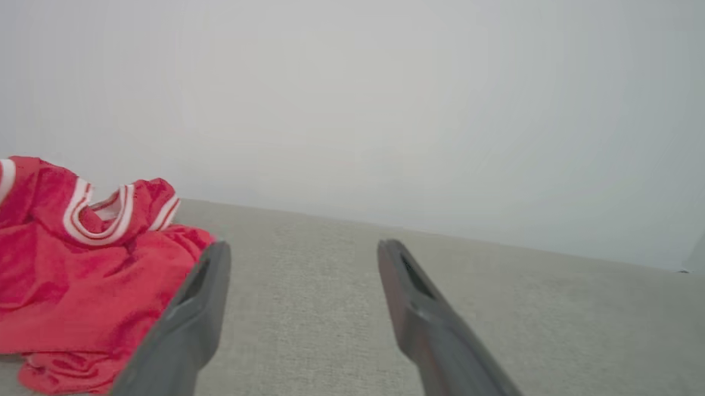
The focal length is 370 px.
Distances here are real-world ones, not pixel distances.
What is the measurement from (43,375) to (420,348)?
0.266 m

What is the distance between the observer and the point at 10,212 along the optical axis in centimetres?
27.3

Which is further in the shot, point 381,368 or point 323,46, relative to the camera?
point 323,46

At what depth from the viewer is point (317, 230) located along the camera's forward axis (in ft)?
1.436

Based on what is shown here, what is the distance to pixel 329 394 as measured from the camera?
0.249m

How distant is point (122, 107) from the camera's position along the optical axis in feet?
1.765

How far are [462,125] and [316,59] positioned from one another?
245 mm

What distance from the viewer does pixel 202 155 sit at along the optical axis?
0.581 metres

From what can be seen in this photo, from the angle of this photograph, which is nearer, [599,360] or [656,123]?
[599,360]

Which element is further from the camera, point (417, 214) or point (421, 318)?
point (417, 214)

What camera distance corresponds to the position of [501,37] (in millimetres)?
551

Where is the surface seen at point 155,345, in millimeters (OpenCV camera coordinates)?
(-38, 29, 68)

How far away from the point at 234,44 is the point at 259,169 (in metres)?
0.194

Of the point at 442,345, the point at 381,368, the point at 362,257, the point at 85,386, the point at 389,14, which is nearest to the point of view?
the point at 442,345

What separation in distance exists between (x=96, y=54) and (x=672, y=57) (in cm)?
85.2

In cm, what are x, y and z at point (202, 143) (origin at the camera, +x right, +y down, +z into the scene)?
(-24.2, -8.7, 57.3)

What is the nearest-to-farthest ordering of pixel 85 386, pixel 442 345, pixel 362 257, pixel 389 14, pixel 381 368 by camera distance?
pixel 442 345, pixel 85 386, pixel 381 368, pixel 362 257, pixel 389 14

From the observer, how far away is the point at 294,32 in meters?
0.519

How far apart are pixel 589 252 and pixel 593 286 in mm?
346

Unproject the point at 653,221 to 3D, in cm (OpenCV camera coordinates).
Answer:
(52.1, 4.0, 70.0)

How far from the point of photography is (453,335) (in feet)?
0.235

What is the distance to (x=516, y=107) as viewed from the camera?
1.952ft

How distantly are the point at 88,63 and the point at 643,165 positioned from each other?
0.892 m
